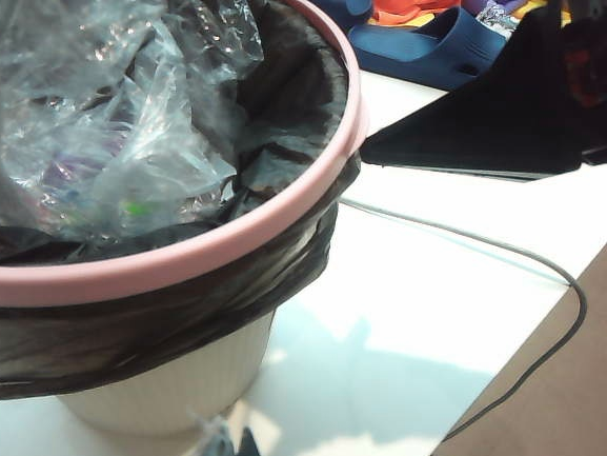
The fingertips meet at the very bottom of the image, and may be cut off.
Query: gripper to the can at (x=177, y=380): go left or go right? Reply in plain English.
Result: I'm going with left.
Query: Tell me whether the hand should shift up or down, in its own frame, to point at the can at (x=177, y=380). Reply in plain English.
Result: You'd move down.
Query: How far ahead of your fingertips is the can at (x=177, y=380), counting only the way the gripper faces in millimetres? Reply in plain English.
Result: 148 mm ahead.
